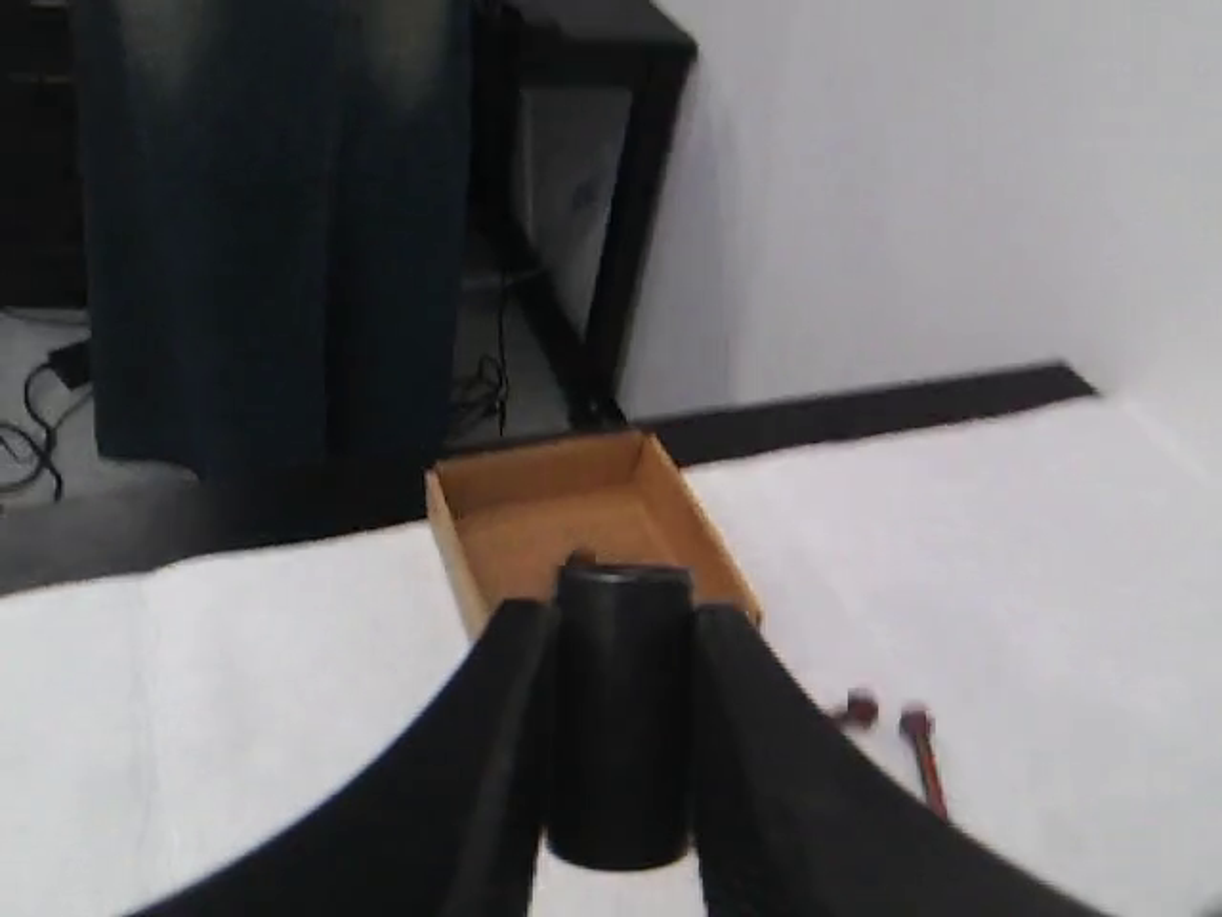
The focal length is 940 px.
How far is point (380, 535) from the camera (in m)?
0.572
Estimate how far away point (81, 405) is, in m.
1.608
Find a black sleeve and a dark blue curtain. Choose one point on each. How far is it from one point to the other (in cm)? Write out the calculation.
Black sleeve: at (615, 734), depth ≈ 11.1 cm
Dark blue curtain: at (270, 213), depth ≈ 97.6 cm
Gap across the image ≈ 43.1 cm
Depth gap = 97.6 − 11.1 = 86.5 cm
Straight-line distance = √(gap across the image² + depth gap²) = √(43.1² + 86.5²) = 96.6 cm
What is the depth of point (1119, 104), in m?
0.806
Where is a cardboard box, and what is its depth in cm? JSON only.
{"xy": [545, 526], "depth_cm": 59.9}
